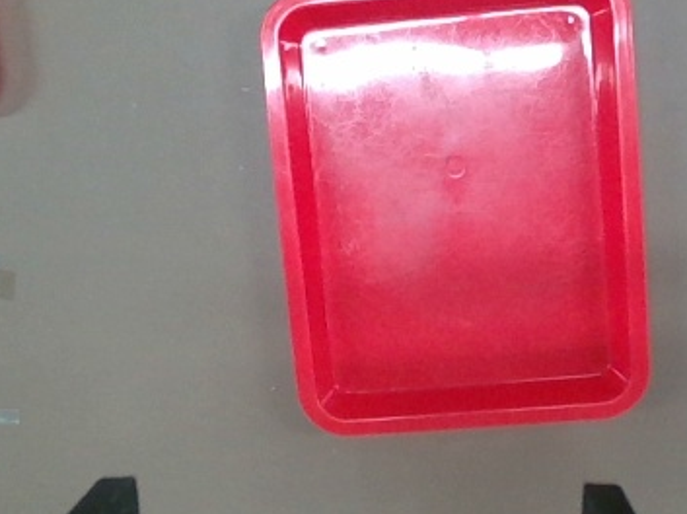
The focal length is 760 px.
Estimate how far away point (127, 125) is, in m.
0.582
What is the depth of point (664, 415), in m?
0.589
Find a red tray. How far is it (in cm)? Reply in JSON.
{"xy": [454, 113], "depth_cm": 56.8}
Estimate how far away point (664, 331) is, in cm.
58.1
